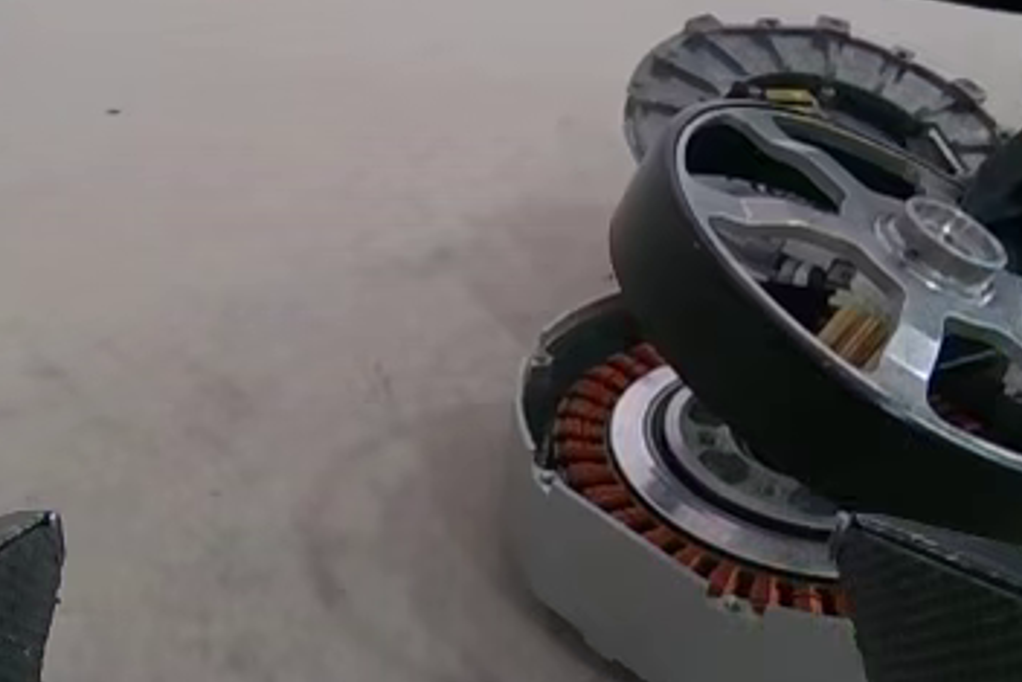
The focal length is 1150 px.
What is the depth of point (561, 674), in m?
0.157
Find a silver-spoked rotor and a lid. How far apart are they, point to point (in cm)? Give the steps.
Silver-spoked rotor: pixel (898, 335), depth ≈ 12.1 cm
Lid: pixel (811, 71), depth ≈ 21.2 cm
Gap in the image plane ≈ 6.7 cm
Depth gap = 21.2 − 12.1 = 9.1 cm
Distance = √(gap in the image plane² + depth gap²) = √(6.7² + 9.1²) = 11.3 cm
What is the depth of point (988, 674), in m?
0.078
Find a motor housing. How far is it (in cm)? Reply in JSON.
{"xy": [695, 520], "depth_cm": 14.9}
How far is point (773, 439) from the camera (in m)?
0.127
